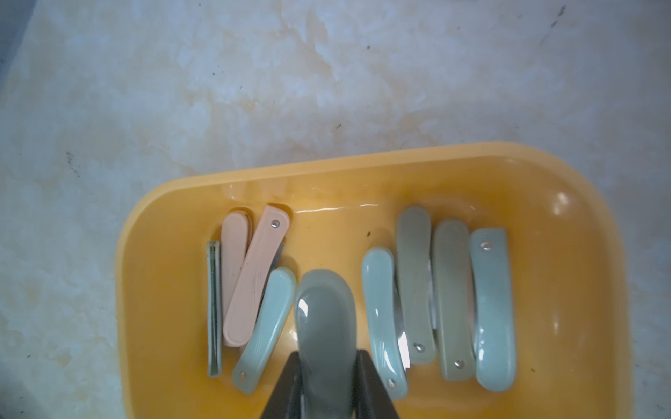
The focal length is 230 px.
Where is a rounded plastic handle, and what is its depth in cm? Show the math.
Pixel: (280, 287)
Opposite edges: (241, 390), (288, 269)
Apparent size = sqrt((288 - 241)**2 + (390 - 269)**2) = 130 px
Actual size ~ 9.0 cm
Depth = focal length * actual size / apparent size = 230 * 9.0 / 130 = 15.9 cm
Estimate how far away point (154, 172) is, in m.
0.208
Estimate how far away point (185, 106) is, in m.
0.200
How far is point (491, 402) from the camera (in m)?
0.158
